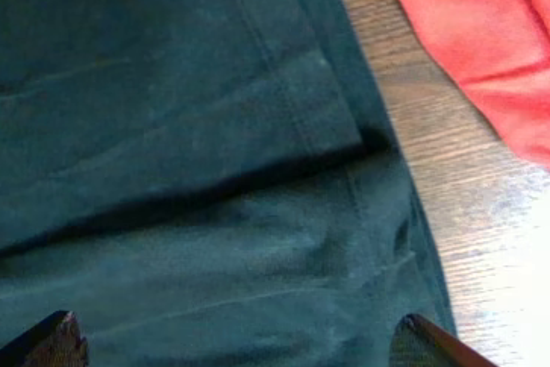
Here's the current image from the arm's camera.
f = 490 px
The red cloth at pixel (544,25) is positioned to the gripper's right.
In the gripper's forward direction, the gap from the tips to the hem at pixel (305,69) measures 13.6cm.
In the pointing direction, the distance still to close between the jaws and the red cloth at pixel (544,25) is 10.2cm.
The horizontal offset in the image from the tool tip to the hem at pixel (305,69) is 2.9cm to the right.
To aim directly at the red cloth at pixel (544,25), the end effector must shift, in its own camera frame, up.
To bring the jaws onto the hem at pixel (305,69) vertically in the wrist view, the gripper should travel 1.8cm up.
